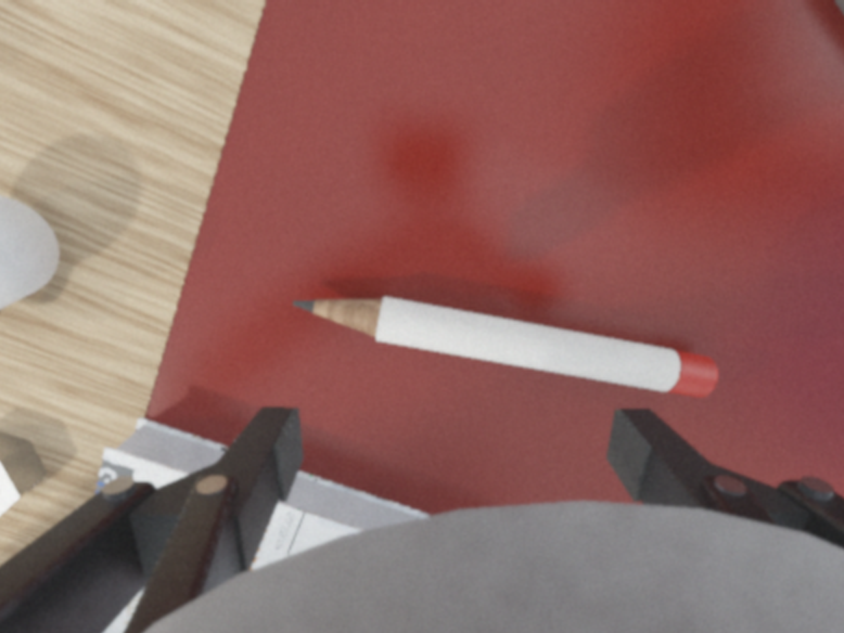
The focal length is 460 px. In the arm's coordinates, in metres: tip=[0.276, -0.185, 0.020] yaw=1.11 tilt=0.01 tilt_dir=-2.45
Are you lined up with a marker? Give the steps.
Marker: at (524, 344)
Going straight down, the gripper lands at: (446, 351)
Offset right in the image ≈ 0.024 m
Offset up in the image ≈ 0.008 m
Image right, in the arm's axes = (cos(yaw), sin(yaw)) = (cos(1.11), sin(1.11)) = (0.445, 0.896)
Image up, in the arm's axes = (-sin(yaw), cos(yaw)) = (-0.896, 0.445)
Move = offset right × image right + offset up × image up = 0.024 × (0.445, 0.896) + 0.008 × (-0.896, 0.445) = (0.004, 0.025) m
Goal = tip + move = (0.276, -0.185) + (0.004, 0.025) = (0.280, -0.160) m
Length of the move = √(0.004² + 0.025²) = 0.025 m
Lined up (within 0.02 m)? 0.025 ≥ 0.02, so no
